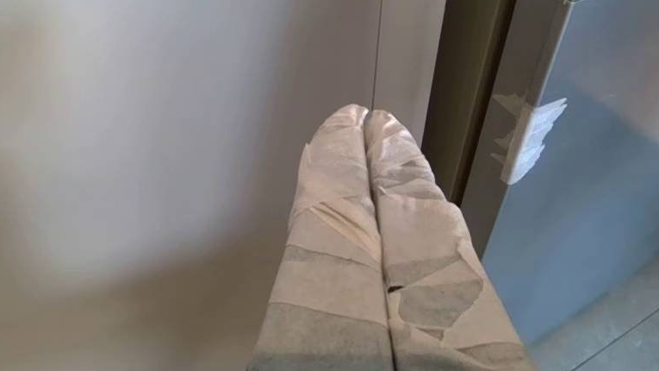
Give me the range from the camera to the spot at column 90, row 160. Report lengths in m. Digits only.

0.362

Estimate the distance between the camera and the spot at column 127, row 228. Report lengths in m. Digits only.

0.421

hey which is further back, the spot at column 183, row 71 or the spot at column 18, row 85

spot at column 183, row 71

